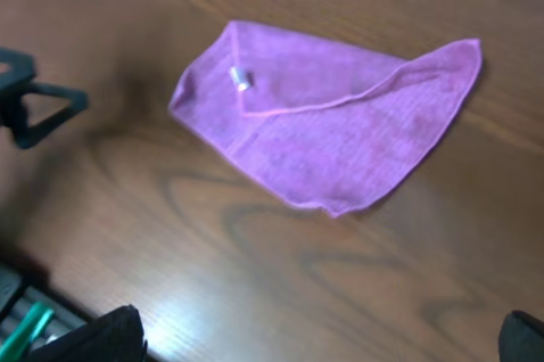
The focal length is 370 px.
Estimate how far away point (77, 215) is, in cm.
42.6
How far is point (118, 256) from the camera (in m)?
0.409
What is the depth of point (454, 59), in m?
0.427
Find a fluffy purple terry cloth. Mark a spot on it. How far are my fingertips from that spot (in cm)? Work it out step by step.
Where the fingertips would meet: at (316, 339), depth ≈ 9.5 cm
Fluffy purple terry cloth: at (339, 117), depth ≈ 43.6 cm
Forward = object depth − fingertip depth = 43.6 − 9.5 = 34.1 cm
Right of the fingertips ≈ 2.6 cm
Down from the fingertips ≈ -13.6 cm
Total distance = √(forward² + right² + down²) = √(34.1² + 2.6² + (-13.6)²) = 36.8 cm
